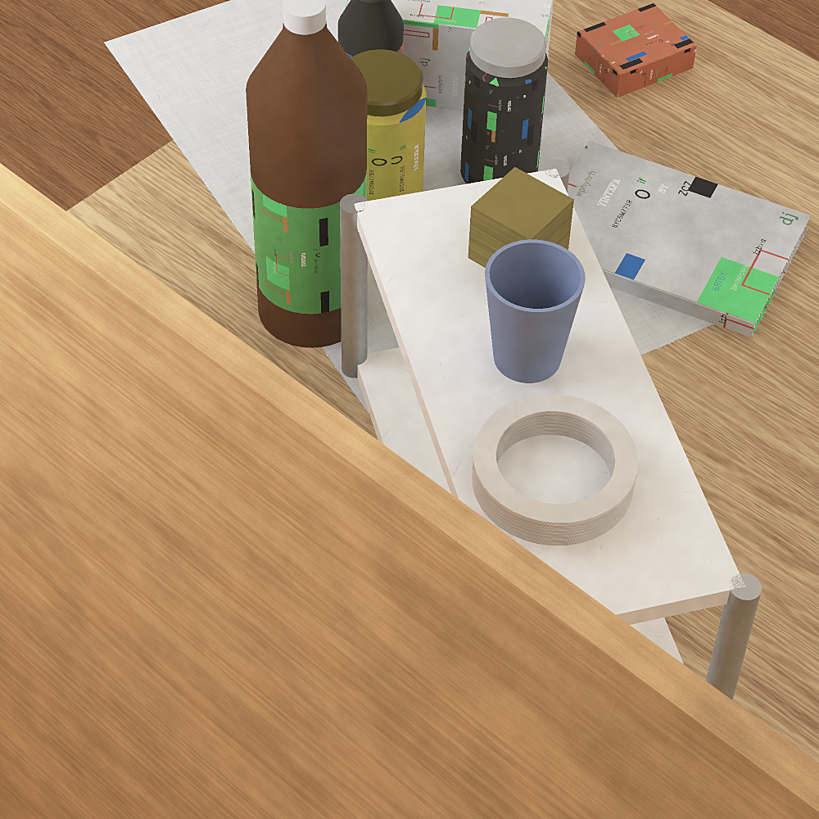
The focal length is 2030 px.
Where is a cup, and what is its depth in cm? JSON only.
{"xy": [531, 285], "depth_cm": 135.7}
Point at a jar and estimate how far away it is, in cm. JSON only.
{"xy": [503, 99], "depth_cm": 164.3}
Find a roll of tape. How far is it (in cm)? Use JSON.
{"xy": [546, 516], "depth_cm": 125.9}
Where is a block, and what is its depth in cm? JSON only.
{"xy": [518, 215], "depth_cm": 139.1}
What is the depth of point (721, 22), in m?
1.89
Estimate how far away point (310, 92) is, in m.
1.43
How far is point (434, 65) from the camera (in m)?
1.77
